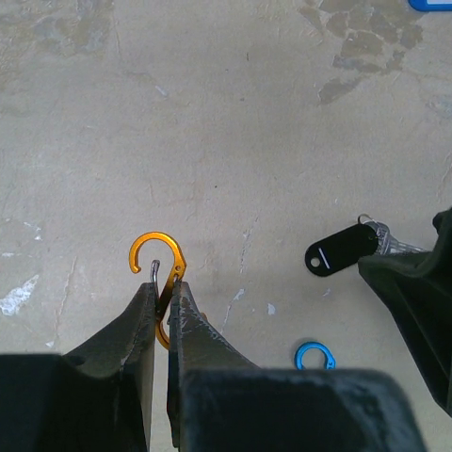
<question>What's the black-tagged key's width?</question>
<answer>2.2 cm</answer>
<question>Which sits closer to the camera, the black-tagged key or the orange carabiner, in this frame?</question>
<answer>the orange carabiner</answer>
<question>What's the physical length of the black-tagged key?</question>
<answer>5.0 cm</answer>
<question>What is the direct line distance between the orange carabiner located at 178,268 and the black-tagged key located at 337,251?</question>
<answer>13.0 cm</answer>
